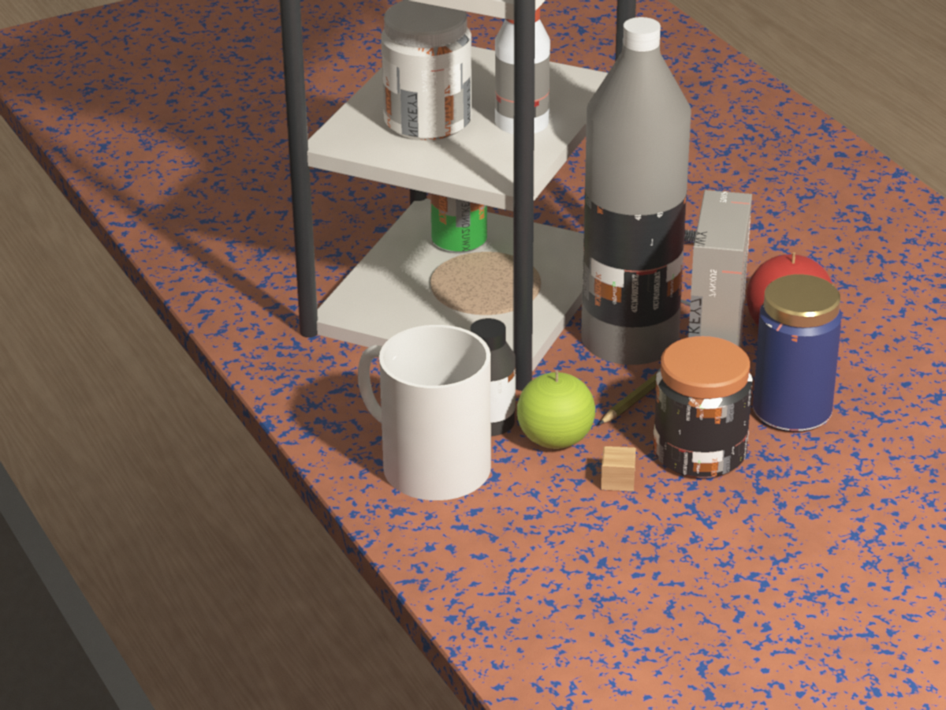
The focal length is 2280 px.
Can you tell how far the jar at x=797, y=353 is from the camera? approx. 6.2 ft
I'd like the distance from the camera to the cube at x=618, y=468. approx. 6.1 ft
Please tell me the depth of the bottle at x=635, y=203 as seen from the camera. approx. 6.3 ft
